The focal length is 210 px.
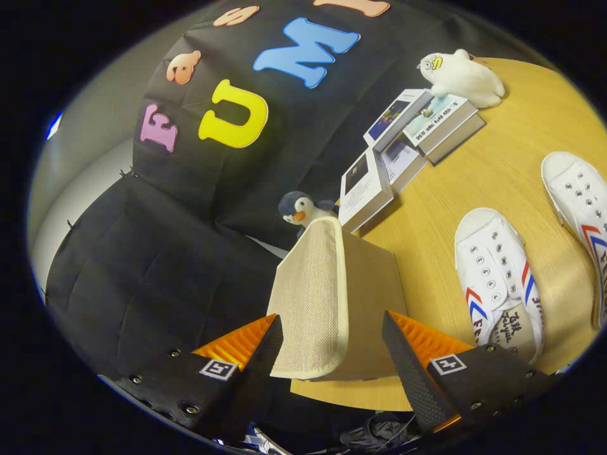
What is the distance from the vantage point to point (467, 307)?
183mm

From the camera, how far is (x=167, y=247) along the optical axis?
908 mm

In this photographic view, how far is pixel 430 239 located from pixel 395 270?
0.295ft

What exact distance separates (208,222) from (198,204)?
149mm

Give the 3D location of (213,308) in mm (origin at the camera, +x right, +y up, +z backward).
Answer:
(-435, -424, -840)

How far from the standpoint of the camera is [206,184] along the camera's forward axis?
1029mm

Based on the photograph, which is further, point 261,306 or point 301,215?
point 261,306

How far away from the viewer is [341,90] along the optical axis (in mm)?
600

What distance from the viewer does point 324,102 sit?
653 mm

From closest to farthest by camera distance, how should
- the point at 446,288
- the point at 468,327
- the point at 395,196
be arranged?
the point at 468,327 < the point at 446,288 < the point at 395,196

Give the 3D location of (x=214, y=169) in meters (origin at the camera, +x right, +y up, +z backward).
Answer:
(-0.464, 0.338, -0.959)

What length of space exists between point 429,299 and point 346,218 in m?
0.296

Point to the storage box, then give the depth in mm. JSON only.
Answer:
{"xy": [372, 303], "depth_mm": 240}

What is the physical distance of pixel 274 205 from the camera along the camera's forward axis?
1.069 meters

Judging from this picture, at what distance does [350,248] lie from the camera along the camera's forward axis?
29.2cm

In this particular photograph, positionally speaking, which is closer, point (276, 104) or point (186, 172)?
point (276, 104)

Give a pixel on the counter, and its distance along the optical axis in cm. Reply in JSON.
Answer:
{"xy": [489, 189], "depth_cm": 21.2}

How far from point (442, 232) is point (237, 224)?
1.112m

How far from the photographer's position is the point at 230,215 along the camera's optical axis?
3.805 ft
